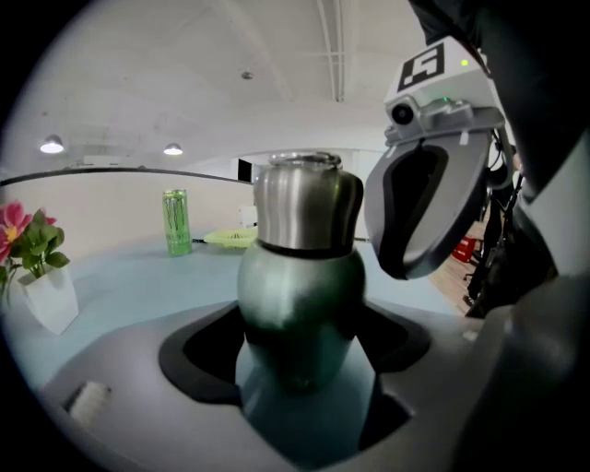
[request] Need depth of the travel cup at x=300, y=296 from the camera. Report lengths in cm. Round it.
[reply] 6 cm from the camera.
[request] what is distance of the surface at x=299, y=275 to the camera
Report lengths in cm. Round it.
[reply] The camera is 7 cm from the surface at x=299, y=275.
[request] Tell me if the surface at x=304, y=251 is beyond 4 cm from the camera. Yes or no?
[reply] Yes.
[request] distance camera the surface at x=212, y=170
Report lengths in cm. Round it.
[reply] The depth is 402 cm.
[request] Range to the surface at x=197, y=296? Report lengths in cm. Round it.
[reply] The surface at x=197, y=296 sits about 15 cm away.
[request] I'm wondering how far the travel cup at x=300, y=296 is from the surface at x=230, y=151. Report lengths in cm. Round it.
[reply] 461 cm or so.
